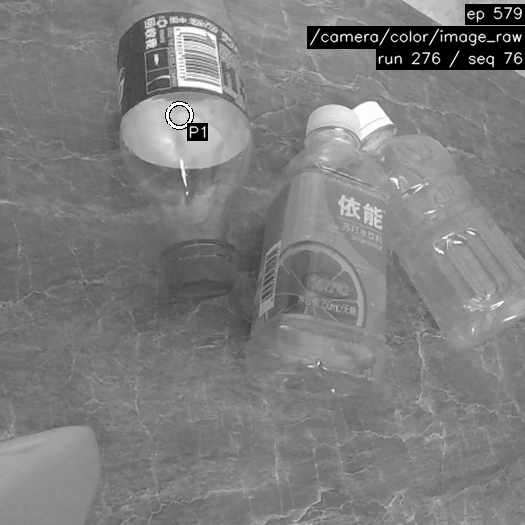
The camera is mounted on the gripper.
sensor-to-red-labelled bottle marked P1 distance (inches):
8
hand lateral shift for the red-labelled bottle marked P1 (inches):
left 2
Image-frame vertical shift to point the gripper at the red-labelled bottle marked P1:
up
